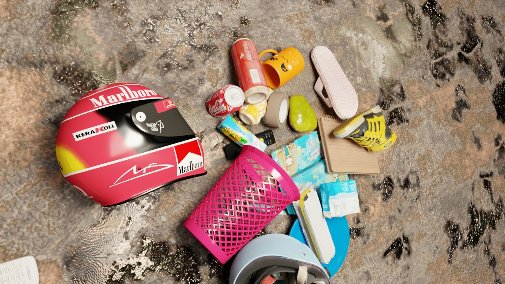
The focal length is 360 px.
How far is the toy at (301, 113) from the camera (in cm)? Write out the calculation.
Opposite edges: (300, 94), (300, 132)
Real size parallel to the image plane ≈ 10.4 cm
Apparent size = 132 − 94 = 38 px
Depth = focal length × real size ÷ apparent size = 360 × 10.4 ÷ 38 = 98.5 cm
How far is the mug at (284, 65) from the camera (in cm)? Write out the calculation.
Opposite edges: (263, 71), (303, 59)
Real size parallel to the image plane ≈ 11.4 cm
Apparent size = √((303 − 263)² + (71 − 59)²) = 42 px
Depth = focal length × real size ÷ apparent size = 360 × 11.4 ÷ 42 = 97.7 cm
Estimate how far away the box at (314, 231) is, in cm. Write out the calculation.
Opposite edges: (303, 190), (327, 263)
Real size parallel to the image plane ≈ 20.1 cm
Apparent size = √((327 − 303)² + (263 − 190)²) = 77 px
Depth = focal length × real size ÷ apparent size = 360 × 20.1 ÷ 77 = 94.0 cm
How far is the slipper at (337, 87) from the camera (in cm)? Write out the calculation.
Opposite edges: (311, 50), (352, 117)
Real size parallel to the image plane ≈ 22.9 cm
Apparent size = √((352 − 311)² + (117 − 50)²) = 79 px
Depth = focal length × real size ÷ apparent size = 360 × 22.9 ÷ 79 = 104.4 cm
